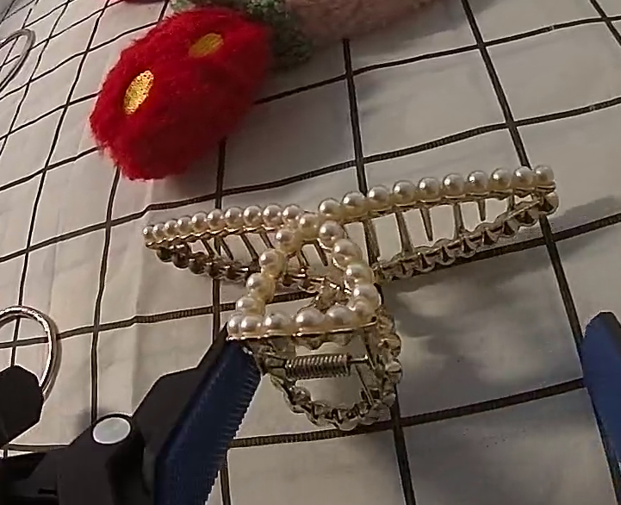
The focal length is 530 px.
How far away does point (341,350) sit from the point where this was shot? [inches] About 4.2 inches.
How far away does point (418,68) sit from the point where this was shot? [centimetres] The depth is 16.9 centimetres.
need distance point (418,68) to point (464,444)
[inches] My estimate is 4.8 inches.
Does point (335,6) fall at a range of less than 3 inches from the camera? nope
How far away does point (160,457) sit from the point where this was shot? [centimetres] 7.7 centimetres.
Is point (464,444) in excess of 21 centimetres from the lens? nope
